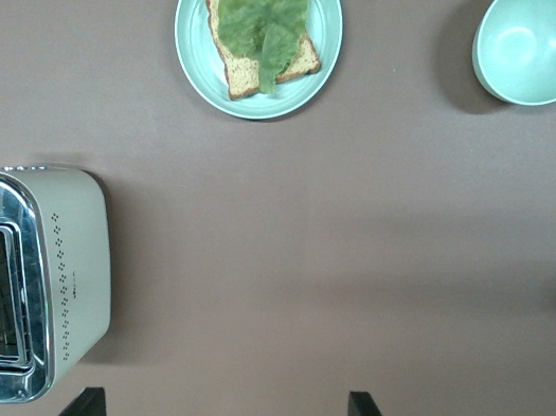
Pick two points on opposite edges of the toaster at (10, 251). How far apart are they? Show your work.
Physical size ≈ 26.0 cm
Edges: (10, 166), (10, 402)
Size in pixels = 402 - 166 = 236 px
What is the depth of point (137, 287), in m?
0.59
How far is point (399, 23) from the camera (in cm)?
49.3
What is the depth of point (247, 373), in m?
0.61
